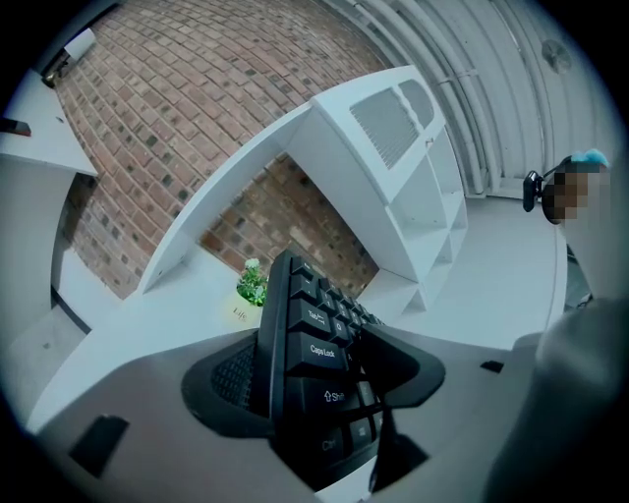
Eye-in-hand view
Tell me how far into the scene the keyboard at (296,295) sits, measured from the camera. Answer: 10.5 cm
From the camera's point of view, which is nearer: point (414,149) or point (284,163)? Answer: point (414,149)
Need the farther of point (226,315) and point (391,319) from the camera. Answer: point (391,319)
